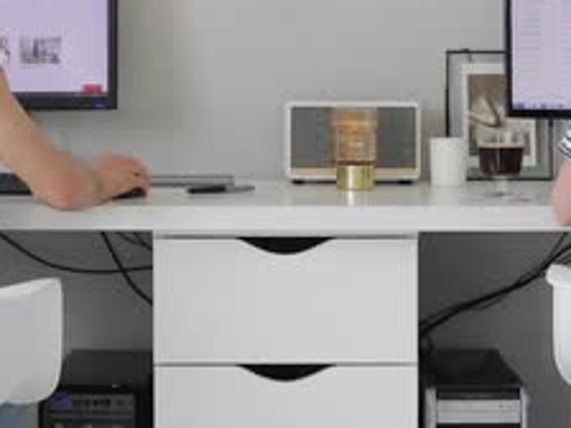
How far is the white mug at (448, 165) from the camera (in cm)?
260.0
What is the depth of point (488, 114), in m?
2.812
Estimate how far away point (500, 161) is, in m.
2.414
